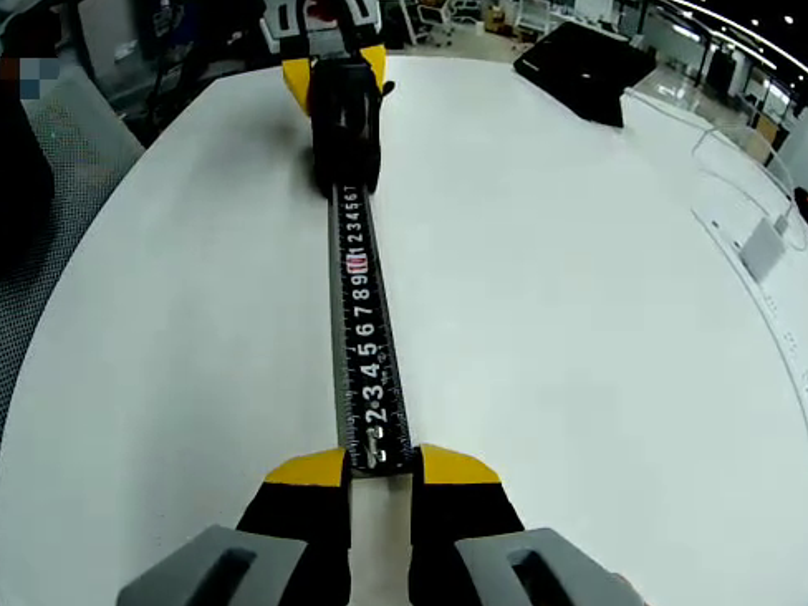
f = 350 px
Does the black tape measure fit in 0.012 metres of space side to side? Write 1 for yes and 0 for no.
0
